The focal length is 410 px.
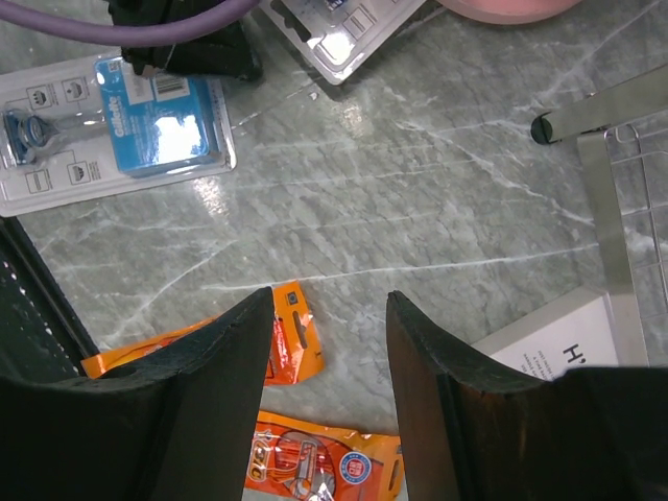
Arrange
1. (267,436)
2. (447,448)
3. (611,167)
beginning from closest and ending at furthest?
(447,448)
(611,167)
(267,436)

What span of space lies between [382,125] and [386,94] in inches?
0.92

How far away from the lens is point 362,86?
31.0 cm

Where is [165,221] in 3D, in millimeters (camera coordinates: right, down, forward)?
(-140, -21, 325)

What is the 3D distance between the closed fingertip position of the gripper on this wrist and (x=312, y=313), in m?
0.187

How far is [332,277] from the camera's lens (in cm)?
32.8

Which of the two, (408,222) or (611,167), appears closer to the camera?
(611,167)

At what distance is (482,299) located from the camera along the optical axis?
32.9 cm

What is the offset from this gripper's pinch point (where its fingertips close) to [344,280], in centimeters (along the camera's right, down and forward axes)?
(0.8, 0.7, 17.9)

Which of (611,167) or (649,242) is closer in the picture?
(611,167)

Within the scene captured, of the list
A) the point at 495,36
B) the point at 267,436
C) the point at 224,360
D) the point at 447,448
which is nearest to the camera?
the point at 447,448

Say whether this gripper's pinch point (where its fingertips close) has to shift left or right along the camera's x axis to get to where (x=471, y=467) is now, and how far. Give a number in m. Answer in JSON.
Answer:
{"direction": "right", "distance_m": 0.024}

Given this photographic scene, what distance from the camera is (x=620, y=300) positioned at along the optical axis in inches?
10.82

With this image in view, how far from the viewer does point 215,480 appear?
0.279 feet

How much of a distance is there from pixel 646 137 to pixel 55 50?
1.502 ft

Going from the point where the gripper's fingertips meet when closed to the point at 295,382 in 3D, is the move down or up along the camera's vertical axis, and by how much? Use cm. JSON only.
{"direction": "down", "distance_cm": 8.2}

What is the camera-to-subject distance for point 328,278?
0.329 meters

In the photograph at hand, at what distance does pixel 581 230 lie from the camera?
321mm

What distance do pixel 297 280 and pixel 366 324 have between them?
0.066 meters

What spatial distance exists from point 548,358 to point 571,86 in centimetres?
20.5

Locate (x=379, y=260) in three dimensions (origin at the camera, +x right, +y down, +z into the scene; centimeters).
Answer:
(3.0, 1.0, 32.6)

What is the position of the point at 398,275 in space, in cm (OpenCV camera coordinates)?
(4.5, 2.1, 32.7)

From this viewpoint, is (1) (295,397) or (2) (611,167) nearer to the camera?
(2) (611,167)

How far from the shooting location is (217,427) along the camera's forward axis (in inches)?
3.38

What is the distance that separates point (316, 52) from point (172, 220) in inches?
6.62

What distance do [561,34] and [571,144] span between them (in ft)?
0.267

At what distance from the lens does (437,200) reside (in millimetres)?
320
